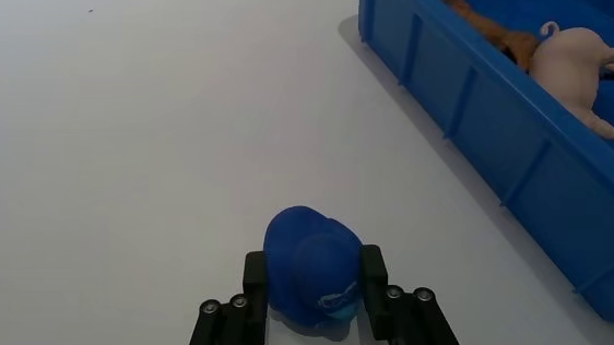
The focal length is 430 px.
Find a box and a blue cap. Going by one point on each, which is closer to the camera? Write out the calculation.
Box: at (452, 99), depth ≈ 21.6 cm
Blue cap: at (313, 269), depth ≈ 14.8 cm
Depths: 14.8 < 21.6
Answer: blue cap
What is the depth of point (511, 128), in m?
0.18
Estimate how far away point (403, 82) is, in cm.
25.7
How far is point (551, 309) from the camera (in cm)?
17.8
